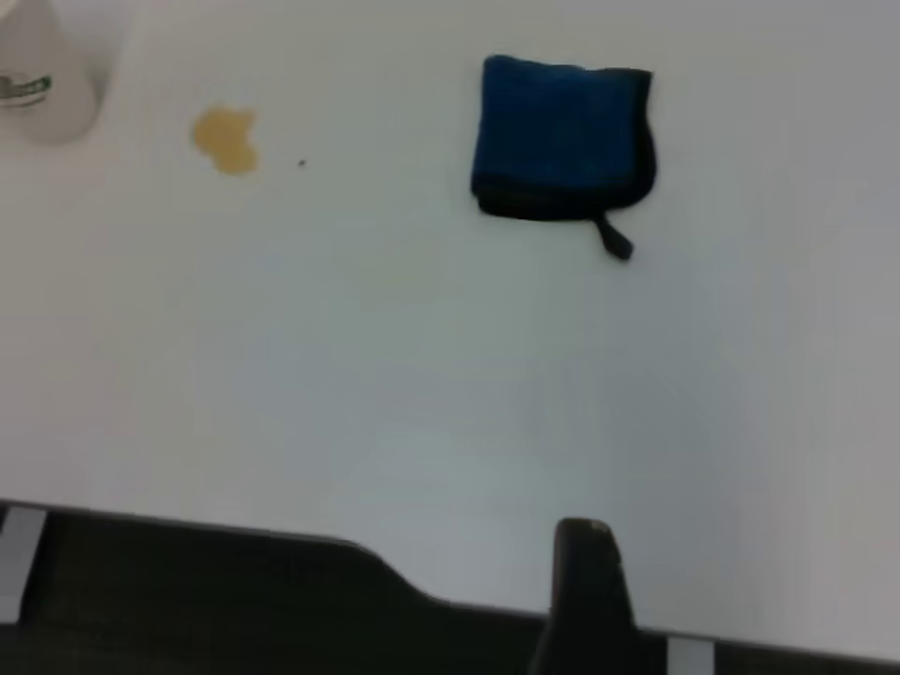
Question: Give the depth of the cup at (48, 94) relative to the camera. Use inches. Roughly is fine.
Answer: Its depth is about 22 in.

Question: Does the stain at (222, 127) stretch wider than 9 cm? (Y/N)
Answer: N.

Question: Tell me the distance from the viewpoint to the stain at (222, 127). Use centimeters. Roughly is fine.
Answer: 59 cm from the camera.

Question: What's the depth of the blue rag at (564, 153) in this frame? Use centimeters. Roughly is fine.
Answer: 54 cm.

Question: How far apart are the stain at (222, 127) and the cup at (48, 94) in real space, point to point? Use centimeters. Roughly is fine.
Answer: The distance is about 11 cm.

